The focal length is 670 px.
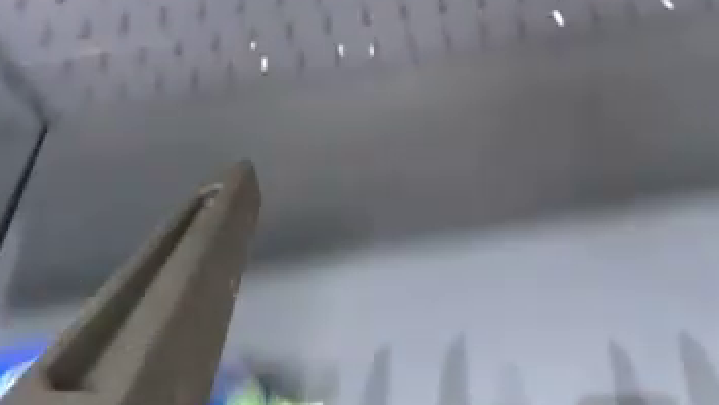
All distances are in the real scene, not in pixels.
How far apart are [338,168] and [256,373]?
141 millimetres

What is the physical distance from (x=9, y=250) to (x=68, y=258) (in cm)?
4.5

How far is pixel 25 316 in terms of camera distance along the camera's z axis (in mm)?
419

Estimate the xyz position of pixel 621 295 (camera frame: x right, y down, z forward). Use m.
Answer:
(0.130, 0.046, 0.319)

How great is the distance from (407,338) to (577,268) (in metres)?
0.094

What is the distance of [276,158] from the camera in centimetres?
45.4

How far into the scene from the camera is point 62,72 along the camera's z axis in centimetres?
51.5

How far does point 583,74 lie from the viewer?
1.409 ft

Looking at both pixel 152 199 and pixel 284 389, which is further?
pixel 152 199

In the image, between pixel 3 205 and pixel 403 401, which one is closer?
pixel 403 401

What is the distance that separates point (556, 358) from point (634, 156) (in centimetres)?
13.6

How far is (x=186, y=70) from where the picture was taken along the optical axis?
50.7 centimetres

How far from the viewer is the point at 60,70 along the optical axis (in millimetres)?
514

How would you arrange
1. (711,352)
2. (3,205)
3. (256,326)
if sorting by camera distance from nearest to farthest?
(711,352) → (256,326) → (3,205)

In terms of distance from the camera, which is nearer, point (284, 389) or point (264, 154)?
point (284, 389)

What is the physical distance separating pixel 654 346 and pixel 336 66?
300mm

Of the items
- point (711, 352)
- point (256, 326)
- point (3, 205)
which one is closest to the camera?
point (711, 352)

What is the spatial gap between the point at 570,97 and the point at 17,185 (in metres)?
0.379

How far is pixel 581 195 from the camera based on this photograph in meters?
0.366

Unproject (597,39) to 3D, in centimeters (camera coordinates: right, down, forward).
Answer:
(16.4, -11.3, 45.0)

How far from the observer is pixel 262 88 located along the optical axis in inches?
20.02

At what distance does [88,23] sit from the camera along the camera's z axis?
49.0 centimetres

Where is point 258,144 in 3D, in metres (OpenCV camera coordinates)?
(-0.065, -0.039, 0.468)
